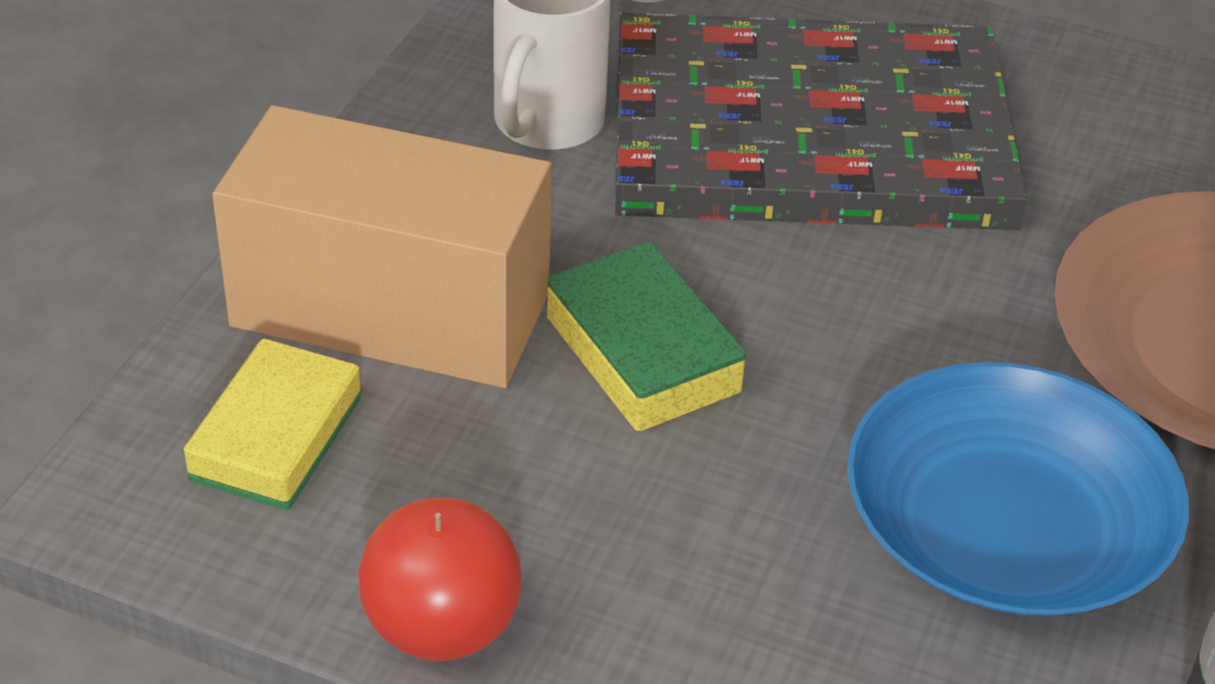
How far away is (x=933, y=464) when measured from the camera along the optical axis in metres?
1.10

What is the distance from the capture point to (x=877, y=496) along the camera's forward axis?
3.496ft

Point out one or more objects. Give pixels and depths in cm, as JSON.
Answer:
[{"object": "mug", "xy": [550, 70], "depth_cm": 125.2}, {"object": "sponge", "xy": [273, 424], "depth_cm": 107.7}]

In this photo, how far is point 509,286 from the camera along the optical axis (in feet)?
3.59

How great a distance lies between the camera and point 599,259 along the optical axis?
1172mm

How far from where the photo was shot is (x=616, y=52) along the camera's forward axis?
137.2cm

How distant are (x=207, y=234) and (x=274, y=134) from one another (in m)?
1.15

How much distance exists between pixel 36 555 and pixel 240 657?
123 mm

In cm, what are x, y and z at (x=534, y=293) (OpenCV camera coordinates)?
(-4.1, -2.7, 115.7)

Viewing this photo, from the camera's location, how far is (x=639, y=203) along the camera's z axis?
124.2cm

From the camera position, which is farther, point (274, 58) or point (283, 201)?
point (274, 58)

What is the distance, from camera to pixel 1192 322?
1191 mm

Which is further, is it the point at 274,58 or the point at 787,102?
the point at 274,58

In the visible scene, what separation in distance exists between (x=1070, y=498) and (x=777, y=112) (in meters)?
0.33

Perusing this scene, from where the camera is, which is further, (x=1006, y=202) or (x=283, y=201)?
(x=1006, y=202)

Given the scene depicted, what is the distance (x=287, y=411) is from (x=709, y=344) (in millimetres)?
232

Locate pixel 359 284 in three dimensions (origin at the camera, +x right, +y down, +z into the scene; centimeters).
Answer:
(-13.5, -3.1, 111.5)

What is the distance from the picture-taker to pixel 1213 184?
129.1cm
